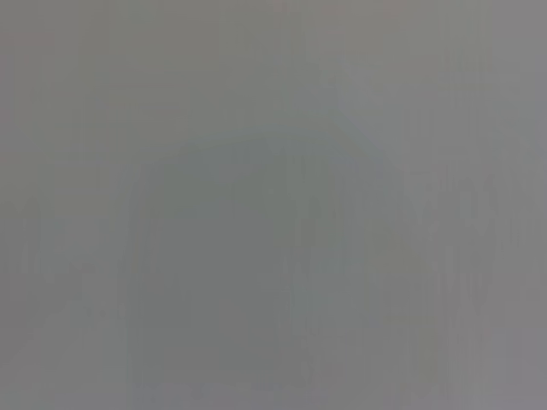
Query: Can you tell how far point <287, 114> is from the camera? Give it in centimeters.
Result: 45.9
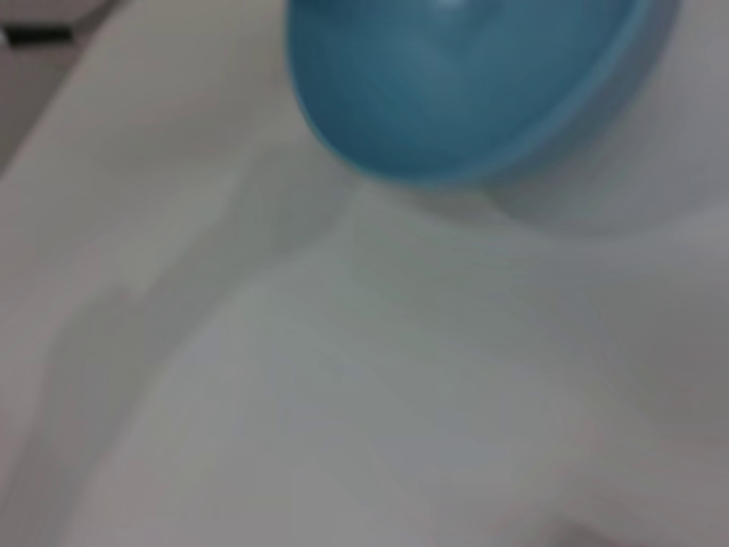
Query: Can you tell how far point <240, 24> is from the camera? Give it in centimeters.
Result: 53.0
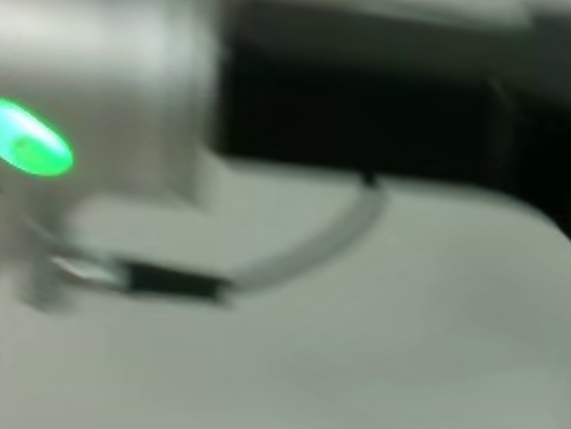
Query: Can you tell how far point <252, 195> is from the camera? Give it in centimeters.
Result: 65.4
